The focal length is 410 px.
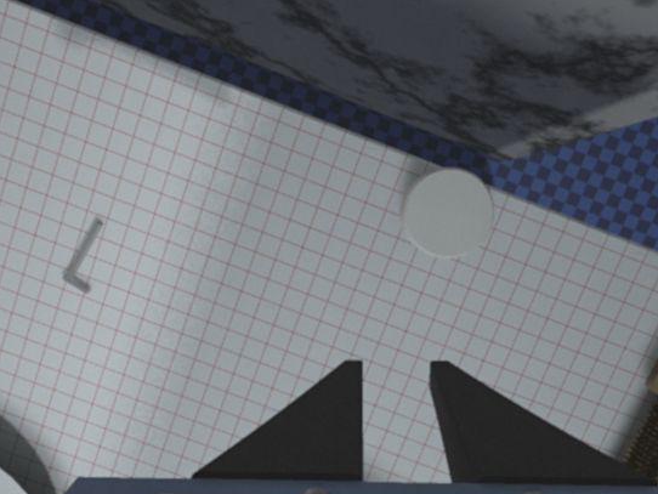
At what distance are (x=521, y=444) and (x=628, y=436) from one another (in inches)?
8.95

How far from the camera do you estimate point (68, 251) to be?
246 mm

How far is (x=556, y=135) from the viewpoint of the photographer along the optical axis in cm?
61.9

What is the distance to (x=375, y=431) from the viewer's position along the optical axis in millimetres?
245

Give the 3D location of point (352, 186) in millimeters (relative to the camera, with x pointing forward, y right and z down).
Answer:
(231, 14, -35)

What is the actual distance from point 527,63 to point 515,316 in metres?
0.342

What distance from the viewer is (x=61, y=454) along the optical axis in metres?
0.259

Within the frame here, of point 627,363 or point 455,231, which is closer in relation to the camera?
point 455,231

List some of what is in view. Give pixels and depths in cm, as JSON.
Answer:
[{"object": "hex key", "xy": [81, 257], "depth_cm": 24.2}, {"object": "cylinder", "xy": [447, 213], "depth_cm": 20.9}]

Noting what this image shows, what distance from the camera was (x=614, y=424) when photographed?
0.235 m

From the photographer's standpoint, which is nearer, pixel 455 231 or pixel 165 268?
pixel 455 231

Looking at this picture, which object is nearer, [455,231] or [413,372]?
[455,231]

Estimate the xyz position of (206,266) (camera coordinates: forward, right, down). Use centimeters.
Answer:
(24.1, -7.1, 1.1)

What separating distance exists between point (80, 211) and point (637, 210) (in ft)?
3.506

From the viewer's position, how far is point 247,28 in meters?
0.703

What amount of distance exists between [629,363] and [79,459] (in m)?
0.339

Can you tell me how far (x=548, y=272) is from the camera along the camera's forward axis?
0.750 ft

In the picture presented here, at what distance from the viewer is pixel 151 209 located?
24.0 cm
